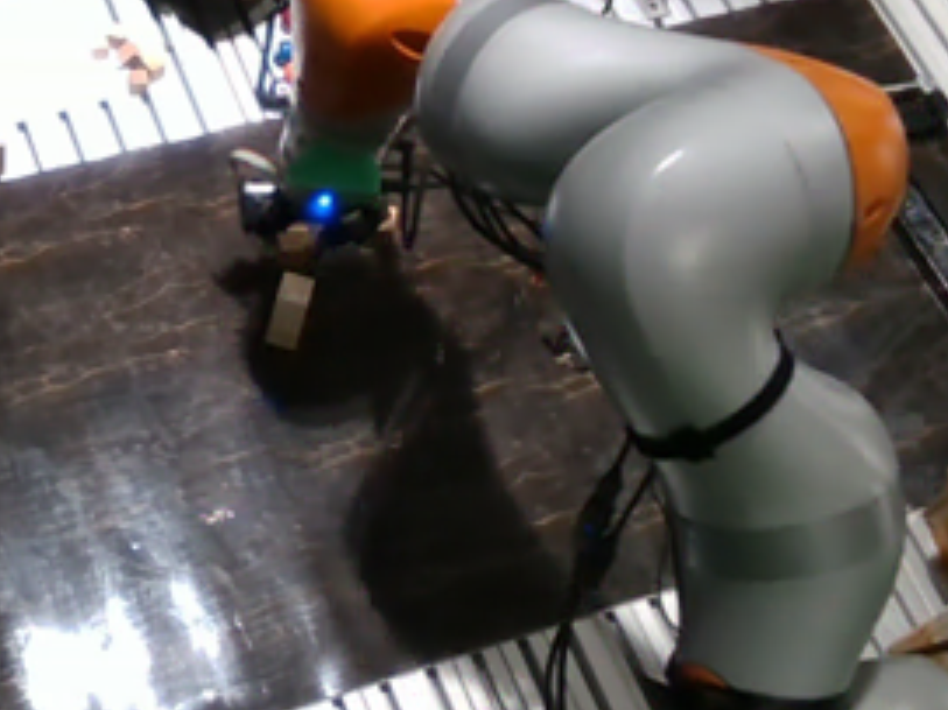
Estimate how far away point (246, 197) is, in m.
1.45
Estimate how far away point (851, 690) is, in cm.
94.0
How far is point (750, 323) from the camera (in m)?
0.87
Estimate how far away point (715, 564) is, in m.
0.94
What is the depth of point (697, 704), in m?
0.97
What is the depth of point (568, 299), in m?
0.89
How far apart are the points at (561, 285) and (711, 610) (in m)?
0.23
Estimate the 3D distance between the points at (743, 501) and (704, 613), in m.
0.09
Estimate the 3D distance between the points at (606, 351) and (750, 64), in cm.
19.2
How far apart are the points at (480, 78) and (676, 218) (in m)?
0.22
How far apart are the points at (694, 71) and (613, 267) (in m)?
0.17
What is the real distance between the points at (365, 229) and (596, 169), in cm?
61.6
